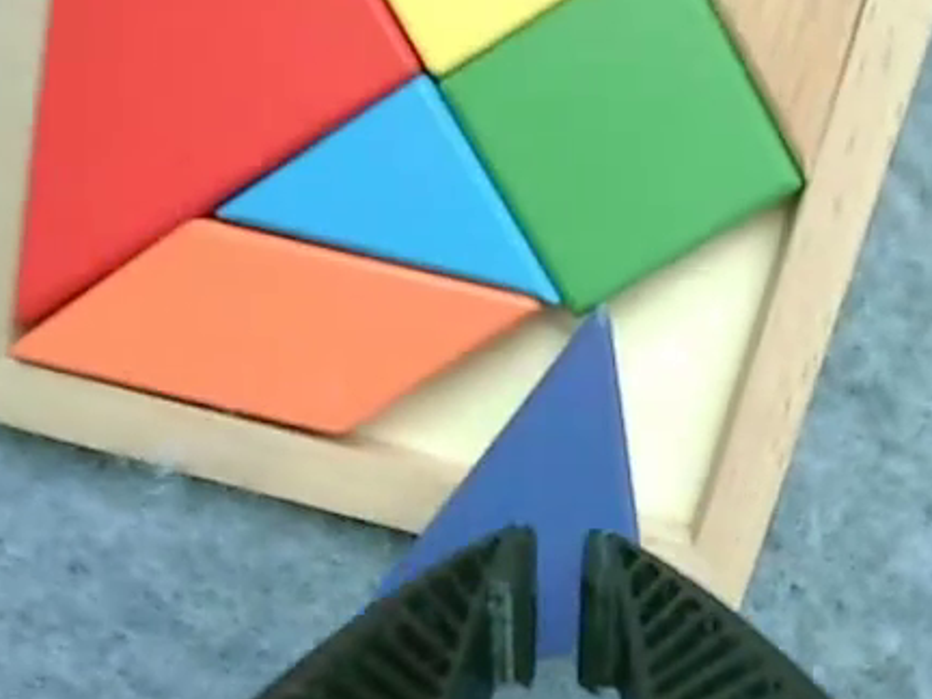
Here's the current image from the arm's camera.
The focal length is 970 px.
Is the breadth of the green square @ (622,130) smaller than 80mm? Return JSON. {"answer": true}
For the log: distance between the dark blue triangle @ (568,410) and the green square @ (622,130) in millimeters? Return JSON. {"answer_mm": 38}
